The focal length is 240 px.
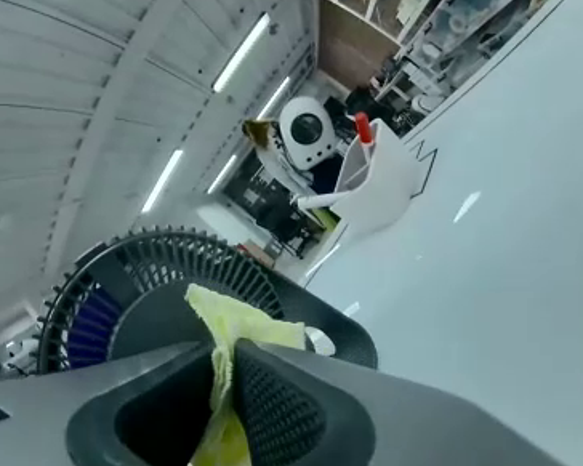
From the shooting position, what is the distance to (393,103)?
389.0cm

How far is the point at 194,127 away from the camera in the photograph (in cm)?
371.3

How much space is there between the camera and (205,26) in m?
2.188

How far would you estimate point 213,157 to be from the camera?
16.858 feet

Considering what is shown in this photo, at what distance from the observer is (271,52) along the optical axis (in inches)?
156.97

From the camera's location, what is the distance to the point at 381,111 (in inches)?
155.34

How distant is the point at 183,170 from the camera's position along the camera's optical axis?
4494 mm

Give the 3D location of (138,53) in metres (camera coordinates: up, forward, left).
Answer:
(1.664, 1.577, 1.293)

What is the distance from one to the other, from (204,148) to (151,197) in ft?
6.227

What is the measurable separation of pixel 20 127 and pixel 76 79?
641 millimetres

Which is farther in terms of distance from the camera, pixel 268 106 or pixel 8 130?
pixel 268 106

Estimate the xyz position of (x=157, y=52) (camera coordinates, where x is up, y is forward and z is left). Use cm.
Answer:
(193.2, 189.3, 129.4)

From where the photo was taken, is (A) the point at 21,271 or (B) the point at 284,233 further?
(B) the point at 284,233

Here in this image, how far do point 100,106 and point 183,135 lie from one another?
1966mm

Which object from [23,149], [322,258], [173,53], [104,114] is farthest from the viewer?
[173,53]

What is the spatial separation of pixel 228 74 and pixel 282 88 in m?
2.660

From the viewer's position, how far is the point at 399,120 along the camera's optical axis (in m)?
3.047

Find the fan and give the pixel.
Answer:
(159, 284)
